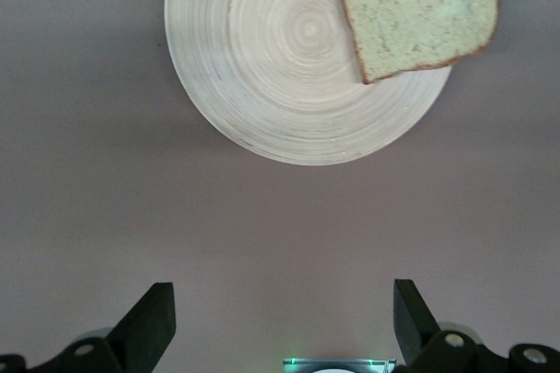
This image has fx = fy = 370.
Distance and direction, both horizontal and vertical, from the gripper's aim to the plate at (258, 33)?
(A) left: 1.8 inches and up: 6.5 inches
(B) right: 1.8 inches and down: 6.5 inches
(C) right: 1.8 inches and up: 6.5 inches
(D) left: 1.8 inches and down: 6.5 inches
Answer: (A) left: 1.8 inches and up: 6.5 inches
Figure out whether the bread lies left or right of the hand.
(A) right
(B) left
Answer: (A) right
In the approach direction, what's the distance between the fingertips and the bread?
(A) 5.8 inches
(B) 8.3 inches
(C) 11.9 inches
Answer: (B) 8.3 inches
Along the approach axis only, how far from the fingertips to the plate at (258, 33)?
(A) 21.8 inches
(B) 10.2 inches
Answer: (B) 10.2 inches
